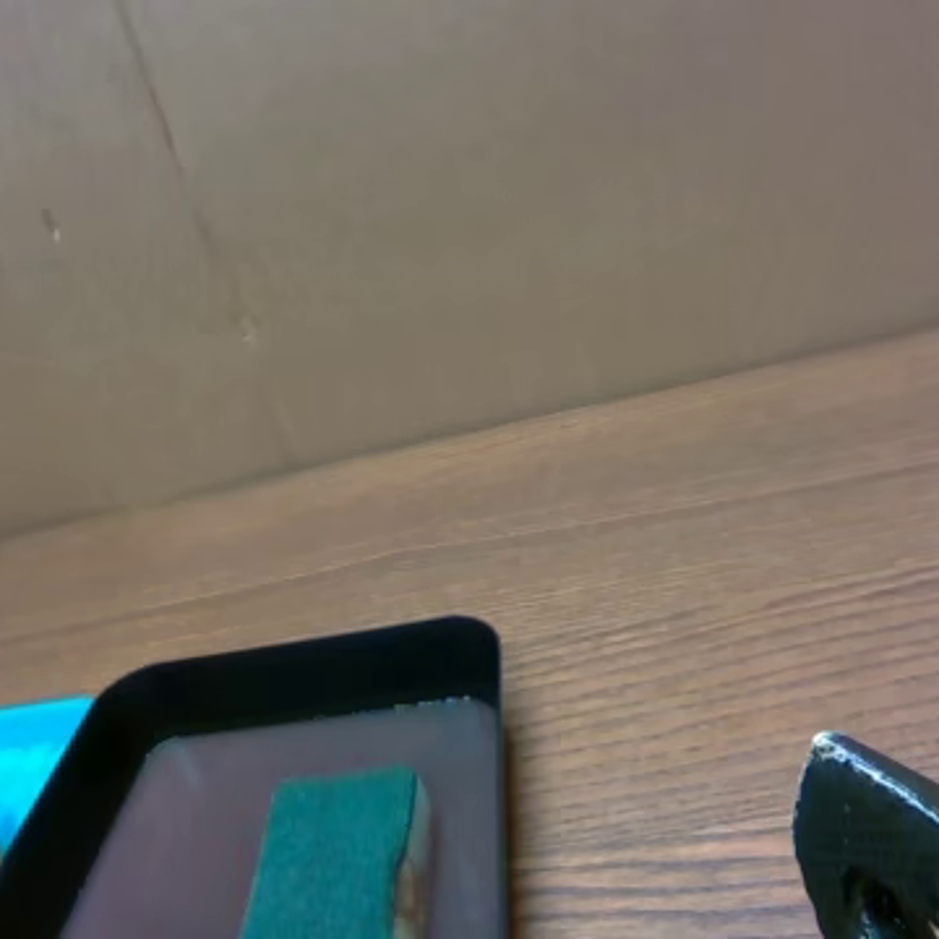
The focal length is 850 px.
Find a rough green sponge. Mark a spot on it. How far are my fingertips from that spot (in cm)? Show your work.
Where the fingertips would meet: pixel (384, 777), depth: about 9.5 cm
Rough green sponge: pixel (345, 849), depth: about 28.2 cm
Ahead = object depth - fingertip depth = 28.2 - 9.5 = 18.7 cm
Right of the fingertips: about -1.3 cm
Down from the fingertips: about 9.3 cm
Distance = sqrt(ahead^2 + right^2 + down^2) = sqrt(18.7^2 + (-1.3)^2 + 9.3^2) = 20.9 cm
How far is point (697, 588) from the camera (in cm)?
39.6
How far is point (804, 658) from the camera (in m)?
0.340
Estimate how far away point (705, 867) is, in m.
0.272
